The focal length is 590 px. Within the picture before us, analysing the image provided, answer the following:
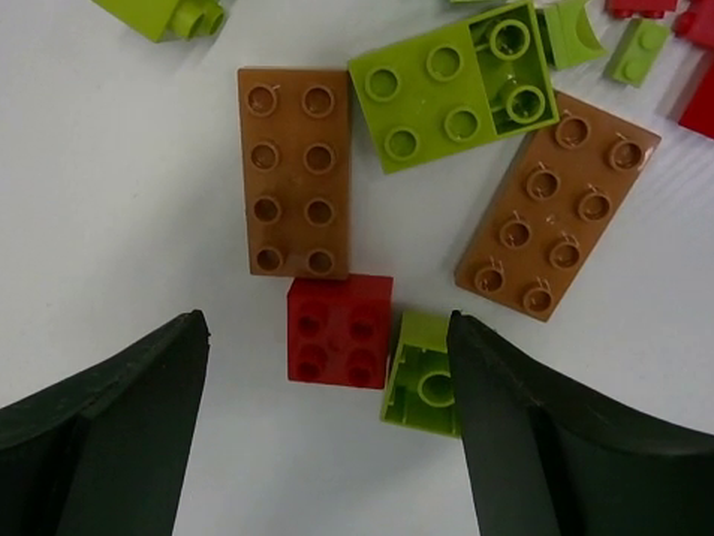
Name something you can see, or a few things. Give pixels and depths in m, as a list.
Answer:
- red lego (340, 330): 0.181 m
- table (33, 162): 0.189 m
- legos (298, 169): 0.171 m

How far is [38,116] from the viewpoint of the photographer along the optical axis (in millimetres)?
182

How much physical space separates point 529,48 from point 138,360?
0.12m

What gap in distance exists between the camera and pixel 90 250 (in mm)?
200

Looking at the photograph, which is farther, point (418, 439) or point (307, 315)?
point (418, 439)

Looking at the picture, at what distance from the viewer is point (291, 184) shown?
173 millimetres

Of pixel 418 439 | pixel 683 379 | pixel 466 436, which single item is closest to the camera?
pixel 466 436

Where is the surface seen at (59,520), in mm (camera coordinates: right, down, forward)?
(-38, 32, 75)

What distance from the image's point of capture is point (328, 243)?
0.586 ft

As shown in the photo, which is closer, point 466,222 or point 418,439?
point 466,222

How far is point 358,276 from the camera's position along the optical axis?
191mm

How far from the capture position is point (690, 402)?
0.20 meters

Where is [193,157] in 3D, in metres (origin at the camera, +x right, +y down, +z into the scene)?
(-0.051, -0.035, 0.182)

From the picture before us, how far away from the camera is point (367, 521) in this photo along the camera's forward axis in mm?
235

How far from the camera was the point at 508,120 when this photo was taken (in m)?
0.15

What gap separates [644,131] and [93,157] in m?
0.17

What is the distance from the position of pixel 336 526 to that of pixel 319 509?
0.01m

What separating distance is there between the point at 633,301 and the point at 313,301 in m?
0.10
